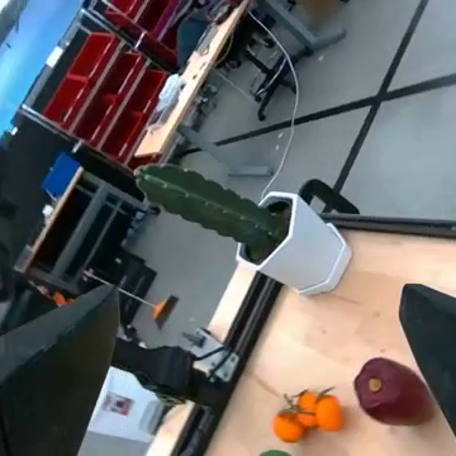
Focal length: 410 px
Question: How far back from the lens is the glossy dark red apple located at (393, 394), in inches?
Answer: 16.4

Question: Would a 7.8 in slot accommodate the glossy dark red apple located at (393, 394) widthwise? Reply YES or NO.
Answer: YES.

